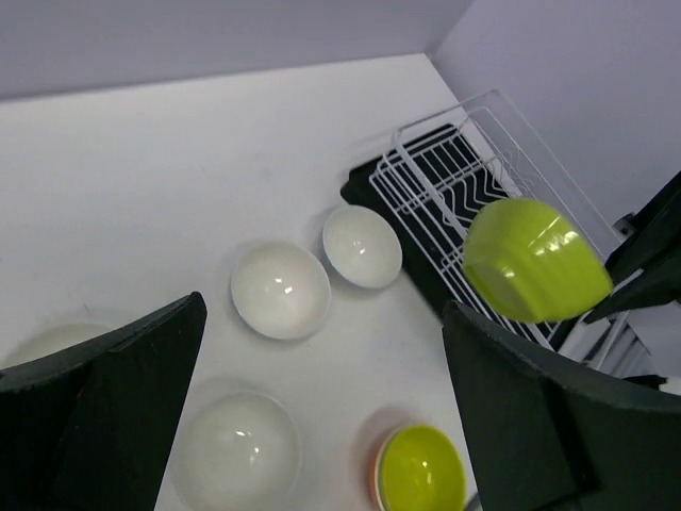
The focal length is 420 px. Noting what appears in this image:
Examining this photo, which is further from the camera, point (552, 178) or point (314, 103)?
point (552, 178)

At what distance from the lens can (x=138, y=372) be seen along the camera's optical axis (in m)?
0.102

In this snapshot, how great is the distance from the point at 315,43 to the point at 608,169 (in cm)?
59.0

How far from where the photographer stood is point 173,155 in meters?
0.545

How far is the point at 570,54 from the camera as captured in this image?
2.491 ft

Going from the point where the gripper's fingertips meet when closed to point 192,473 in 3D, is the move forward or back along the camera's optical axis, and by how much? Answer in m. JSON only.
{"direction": "forward", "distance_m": 0.239}

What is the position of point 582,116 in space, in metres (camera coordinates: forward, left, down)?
(0.783, -0.463, -0.269)

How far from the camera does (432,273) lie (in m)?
0.599

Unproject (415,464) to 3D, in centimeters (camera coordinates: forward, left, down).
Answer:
(50.0, -9.3, 25.0)

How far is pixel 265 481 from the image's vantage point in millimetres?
413

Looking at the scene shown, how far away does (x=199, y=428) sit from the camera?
0.404 m

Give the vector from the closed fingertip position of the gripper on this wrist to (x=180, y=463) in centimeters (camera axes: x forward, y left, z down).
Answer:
(23.2, 14.1, 17.2)

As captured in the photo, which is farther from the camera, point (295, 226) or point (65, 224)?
point (295, 226)

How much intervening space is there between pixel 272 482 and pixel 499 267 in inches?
11.95

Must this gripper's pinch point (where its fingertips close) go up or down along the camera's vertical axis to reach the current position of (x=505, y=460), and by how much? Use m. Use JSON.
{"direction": "down", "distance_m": 0.028}

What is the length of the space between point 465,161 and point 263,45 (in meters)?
0.387

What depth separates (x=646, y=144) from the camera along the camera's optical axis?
725 millimetres

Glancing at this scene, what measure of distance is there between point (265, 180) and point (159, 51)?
0.690ft

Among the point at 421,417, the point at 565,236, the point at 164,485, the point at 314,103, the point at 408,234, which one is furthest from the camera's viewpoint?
the point at 314,103

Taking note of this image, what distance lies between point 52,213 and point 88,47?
0.196 meters

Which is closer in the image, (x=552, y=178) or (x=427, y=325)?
(x=427, y=325)

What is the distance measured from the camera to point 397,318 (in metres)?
0.600

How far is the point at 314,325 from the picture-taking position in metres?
0.474

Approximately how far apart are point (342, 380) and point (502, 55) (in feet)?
2.415

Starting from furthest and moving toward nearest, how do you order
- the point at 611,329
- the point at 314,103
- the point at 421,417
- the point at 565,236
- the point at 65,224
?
1. the point at 611,329
2. the point at 314,103
3. the point at 421,417
4. the point at 65,224
5. the point at 565,236

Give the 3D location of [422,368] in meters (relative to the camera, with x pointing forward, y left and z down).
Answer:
(0.587, -0.119, 0.156)

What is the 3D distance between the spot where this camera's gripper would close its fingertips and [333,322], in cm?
40.8
